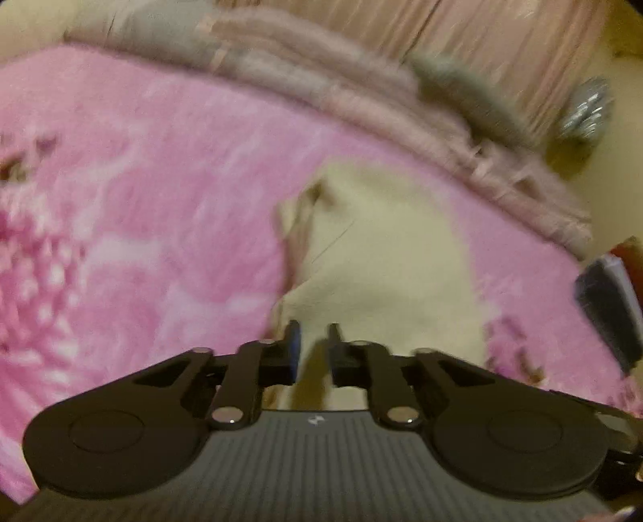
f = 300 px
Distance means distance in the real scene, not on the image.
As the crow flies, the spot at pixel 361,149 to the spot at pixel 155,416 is 26.8 inches.
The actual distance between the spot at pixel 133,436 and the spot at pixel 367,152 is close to 27.3 inches.
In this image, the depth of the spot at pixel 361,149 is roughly 26.0 inches.
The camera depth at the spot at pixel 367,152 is 26.1 inches.
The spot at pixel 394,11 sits 50.3 inches from the camera.
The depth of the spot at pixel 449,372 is 3.1 inches.
